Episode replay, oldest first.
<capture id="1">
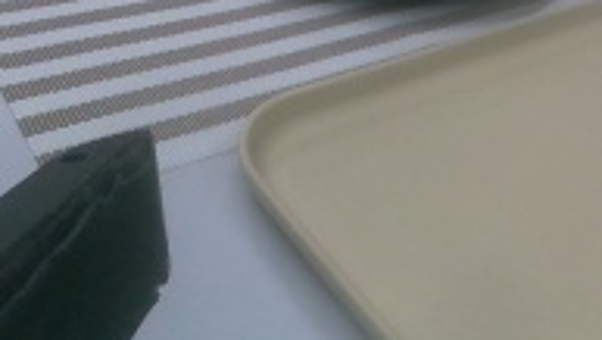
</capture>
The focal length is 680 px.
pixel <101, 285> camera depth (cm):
8.3
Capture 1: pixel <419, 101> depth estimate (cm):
26.7
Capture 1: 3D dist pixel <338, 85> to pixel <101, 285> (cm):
18.6
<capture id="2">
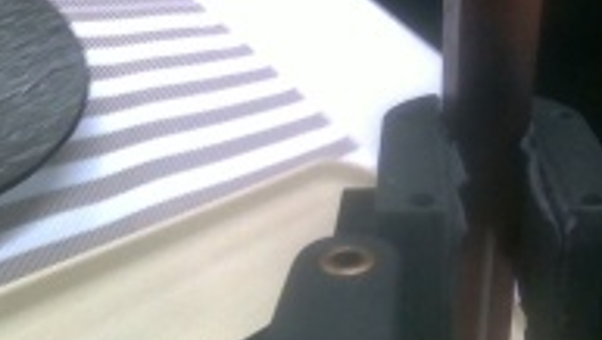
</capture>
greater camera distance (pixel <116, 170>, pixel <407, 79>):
pixel <407, 79>
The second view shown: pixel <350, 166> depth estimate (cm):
34.9
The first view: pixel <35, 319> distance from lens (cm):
7.2
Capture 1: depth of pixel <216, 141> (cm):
25.0
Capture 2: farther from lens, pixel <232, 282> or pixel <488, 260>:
pixel <232, 282>
